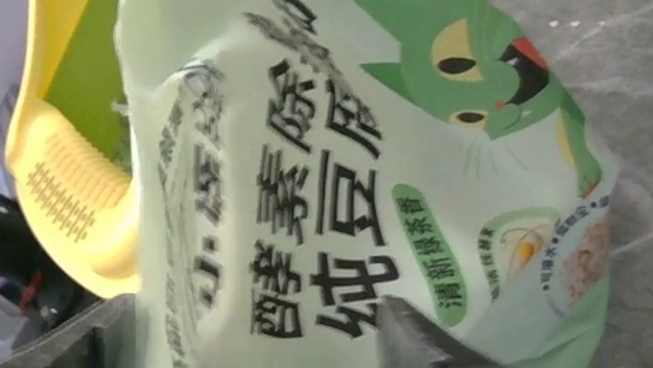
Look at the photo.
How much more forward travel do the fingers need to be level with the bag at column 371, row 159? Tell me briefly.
Roughly 0.044 meters ahead of the tips.
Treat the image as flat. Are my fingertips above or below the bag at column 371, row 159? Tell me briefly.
In the image, the fingertips are below the bag at column 371, row 159.
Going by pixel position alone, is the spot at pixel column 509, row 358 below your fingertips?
Yes.
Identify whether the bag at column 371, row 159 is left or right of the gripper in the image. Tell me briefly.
Right!
